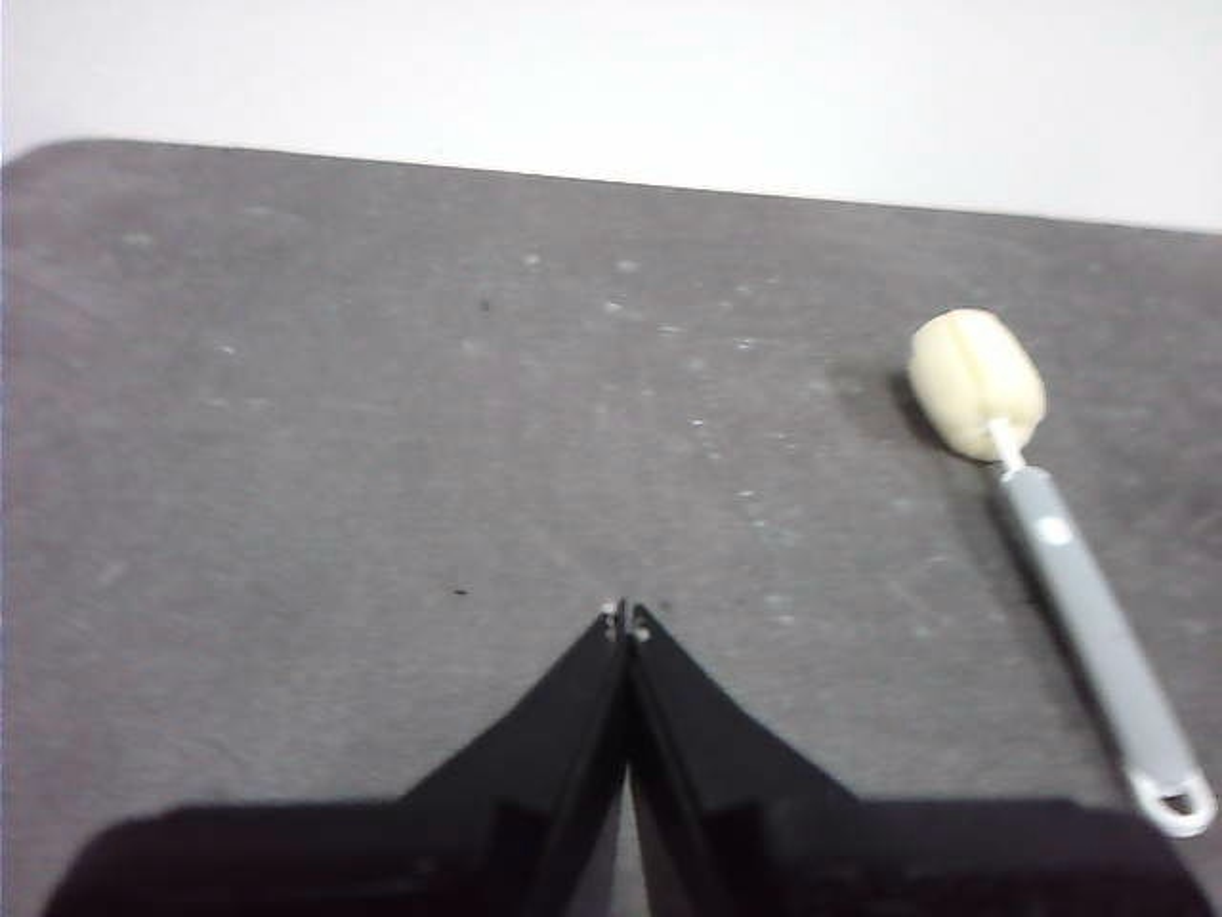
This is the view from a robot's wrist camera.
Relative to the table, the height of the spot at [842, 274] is 0.0 centimeters.
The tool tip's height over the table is 11.9 centimeters.
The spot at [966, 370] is 4.0 centimeters above the table.
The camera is 21.4 centimeters above the table.
